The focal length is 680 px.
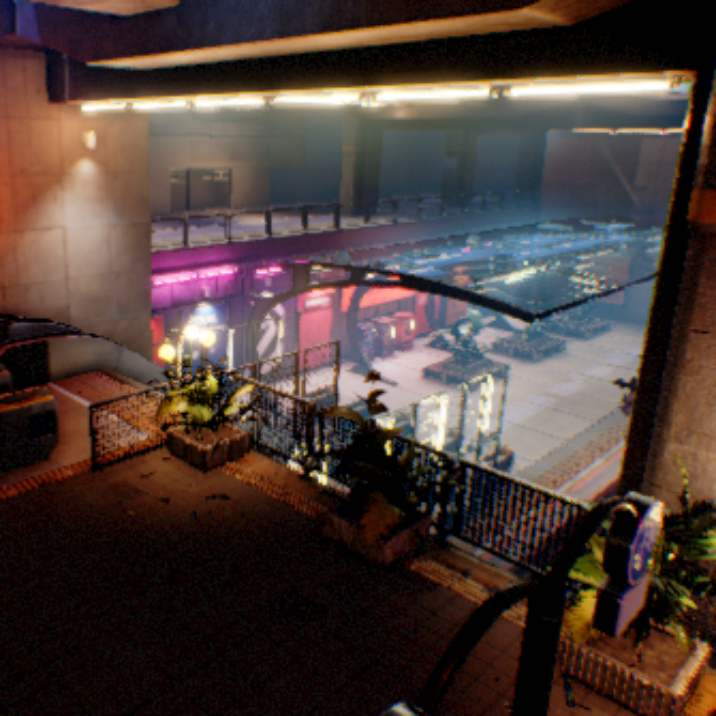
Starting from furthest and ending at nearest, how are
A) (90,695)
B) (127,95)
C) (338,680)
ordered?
(127,95) > (338,680) > (90,695)

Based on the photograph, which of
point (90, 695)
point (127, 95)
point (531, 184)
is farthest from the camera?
point (531, 184)

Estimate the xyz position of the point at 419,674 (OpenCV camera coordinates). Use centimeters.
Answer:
(58, 330, 751)

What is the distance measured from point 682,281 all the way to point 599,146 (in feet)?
147

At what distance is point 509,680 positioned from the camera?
761 cm

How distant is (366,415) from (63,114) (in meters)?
16.7

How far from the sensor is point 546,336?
42181 millimetres

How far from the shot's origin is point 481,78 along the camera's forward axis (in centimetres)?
999

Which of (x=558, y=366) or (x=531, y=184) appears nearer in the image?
(x=558, y=366)

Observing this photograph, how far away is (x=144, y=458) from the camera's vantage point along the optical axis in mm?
11483

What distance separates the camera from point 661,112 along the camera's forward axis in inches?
1462

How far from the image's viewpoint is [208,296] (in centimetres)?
2838

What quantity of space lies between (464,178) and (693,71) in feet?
178

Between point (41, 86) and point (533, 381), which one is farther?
point (533, 381)

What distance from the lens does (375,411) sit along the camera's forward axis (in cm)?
896

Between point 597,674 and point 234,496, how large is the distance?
5.36m

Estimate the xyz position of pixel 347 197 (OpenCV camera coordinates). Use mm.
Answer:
(-1117, -11916, 50713)

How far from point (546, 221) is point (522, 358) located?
52.3ft

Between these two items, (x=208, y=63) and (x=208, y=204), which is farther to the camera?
(x=208, y=204)

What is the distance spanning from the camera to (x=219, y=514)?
1005 cm

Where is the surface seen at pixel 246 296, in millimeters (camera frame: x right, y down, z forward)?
(-5024, -2755, 29542)

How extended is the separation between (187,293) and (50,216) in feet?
33.2

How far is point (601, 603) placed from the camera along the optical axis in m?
4.77
